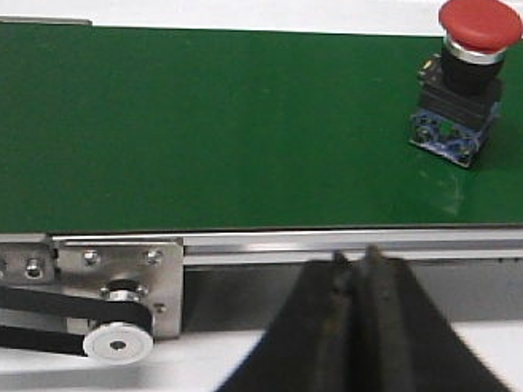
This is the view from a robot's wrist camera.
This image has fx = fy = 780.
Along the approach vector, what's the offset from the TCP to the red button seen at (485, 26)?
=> The red button seen at (485, 26) lies ahead of the gripper tips, along the gripper axis, by 26 cm.
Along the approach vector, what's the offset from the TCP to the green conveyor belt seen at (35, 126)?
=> The green conveyor belt seen at (35, 126) lies ahead of the gripper tips, along the gripper axis, by 25 cm.
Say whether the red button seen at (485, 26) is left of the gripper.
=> No
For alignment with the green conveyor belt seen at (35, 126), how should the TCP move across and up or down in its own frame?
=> To center the green conveyor belt seen at (35, 126) on the tool axis, the gripper moves 14 cm to the left and 5 cm down.
